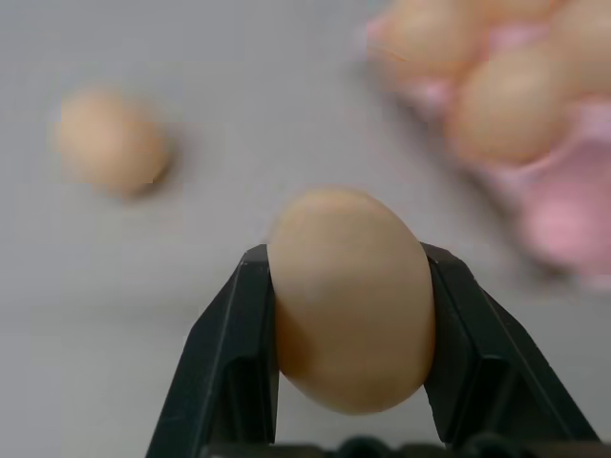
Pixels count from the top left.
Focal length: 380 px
By my estimate, the egg at pixel <352, 299> is 7.0 cm from the camera.
The vector from pixel <564, 192> to pixel <170, 156> has a length of 16.6 cm.
Between pixel <170, 156> and pixel <527, 361>, the greater distance from the camera belongs to pixel <170, 156>.
Of pixel <561, 90> and pixel <243, 335>, the more remote from the camera is pixel <561, 90>.
